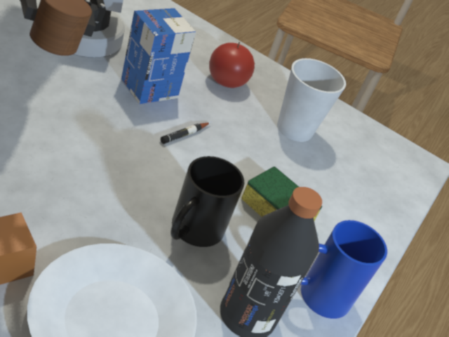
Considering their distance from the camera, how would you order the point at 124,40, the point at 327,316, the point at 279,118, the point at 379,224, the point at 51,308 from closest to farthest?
the point at 51,308 < the point at 327,316 < the point at 379,224 < the point at 279,118 < the point at 124,40

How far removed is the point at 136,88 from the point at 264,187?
0.268 meters

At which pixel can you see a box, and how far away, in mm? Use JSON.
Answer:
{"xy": [157, 55], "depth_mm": 903}

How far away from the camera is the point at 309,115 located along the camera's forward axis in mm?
951

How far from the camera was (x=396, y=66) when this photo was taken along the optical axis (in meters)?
3.209

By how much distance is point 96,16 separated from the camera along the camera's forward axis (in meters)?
0.590

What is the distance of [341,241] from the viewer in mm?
752

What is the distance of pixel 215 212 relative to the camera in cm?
73.6

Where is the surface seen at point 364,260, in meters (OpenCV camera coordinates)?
(0.170, 0.112, 0.750)

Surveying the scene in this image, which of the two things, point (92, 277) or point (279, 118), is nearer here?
point (92, 277)

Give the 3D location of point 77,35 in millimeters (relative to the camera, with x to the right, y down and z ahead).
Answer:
(-128, -116, 539)

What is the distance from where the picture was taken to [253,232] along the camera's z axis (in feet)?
2.076

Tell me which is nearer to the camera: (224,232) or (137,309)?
(137,309)

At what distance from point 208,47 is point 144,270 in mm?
543

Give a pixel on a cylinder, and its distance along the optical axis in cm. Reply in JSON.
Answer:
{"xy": [60, 25], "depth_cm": 52.4}

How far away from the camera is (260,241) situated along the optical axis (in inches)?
24.28

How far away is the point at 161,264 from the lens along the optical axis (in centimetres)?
71.5

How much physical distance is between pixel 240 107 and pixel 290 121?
3.69 inches

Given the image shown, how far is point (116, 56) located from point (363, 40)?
1.455m
